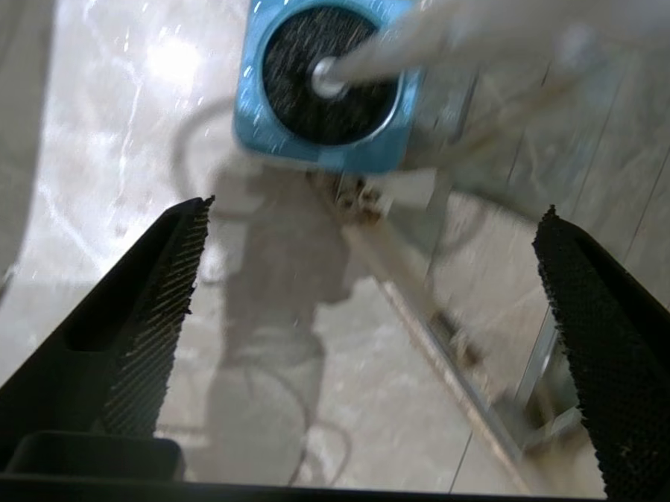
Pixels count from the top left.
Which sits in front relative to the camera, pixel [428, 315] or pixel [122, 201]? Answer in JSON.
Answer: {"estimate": "pixel [122, 201]"}
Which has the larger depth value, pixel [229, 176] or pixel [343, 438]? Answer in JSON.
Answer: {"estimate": "pixel [343, 438]"}
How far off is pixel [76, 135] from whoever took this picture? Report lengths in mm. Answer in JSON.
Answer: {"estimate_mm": 414}
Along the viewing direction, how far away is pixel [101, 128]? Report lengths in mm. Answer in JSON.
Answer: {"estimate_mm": 416}
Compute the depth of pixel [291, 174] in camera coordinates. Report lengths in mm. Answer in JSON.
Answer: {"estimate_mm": 456}
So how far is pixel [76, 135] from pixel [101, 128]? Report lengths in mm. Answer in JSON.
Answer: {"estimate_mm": 23}
